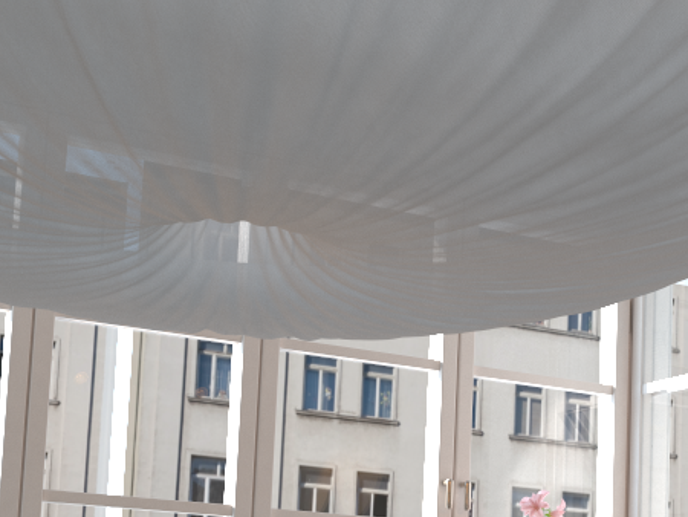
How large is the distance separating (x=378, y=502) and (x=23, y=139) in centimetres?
5284

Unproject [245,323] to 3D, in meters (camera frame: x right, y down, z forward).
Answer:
(-0.14, 0.09, 1.91)

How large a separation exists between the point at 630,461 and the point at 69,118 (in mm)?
3705

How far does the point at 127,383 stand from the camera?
92.8ft

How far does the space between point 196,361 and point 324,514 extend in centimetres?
5150

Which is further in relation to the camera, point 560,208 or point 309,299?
point 309,299

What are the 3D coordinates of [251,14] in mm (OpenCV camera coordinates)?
(-71, -185, 1096)

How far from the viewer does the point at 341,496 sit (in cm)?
5336

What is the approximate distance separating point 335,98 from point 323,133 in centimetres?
5

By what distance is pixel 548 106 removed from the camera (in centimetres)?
121

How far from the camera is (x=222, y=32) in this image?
1117 millimetres

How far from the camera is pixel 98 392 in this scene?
57057 millimetres

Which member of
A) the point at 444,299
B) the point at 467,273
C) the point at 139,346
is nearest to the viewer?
the point at 467,273

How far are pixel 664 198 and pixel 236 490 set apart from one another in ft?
9.17

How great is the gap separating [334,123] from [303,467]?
53.3 m

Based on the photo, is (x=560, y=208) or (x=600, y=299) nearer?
(x=560, y=208)

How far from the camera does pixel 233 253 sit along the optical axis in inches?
68.5

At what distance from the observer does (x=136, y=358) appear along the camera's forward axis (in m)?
55.2

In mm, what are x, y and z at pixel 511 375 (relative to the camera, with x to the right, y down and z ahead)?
(563, 389, 4531)

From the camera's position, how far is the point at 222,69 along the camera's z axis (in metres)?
1.16

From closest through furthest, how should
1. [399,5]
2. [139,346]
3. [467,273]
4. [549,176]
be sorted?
[399,5] → [549,176] → [467,273] → [139,346]

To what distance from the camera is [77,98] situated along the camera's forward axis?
1.21m

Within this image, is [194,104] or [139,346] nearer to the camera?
[194,104]
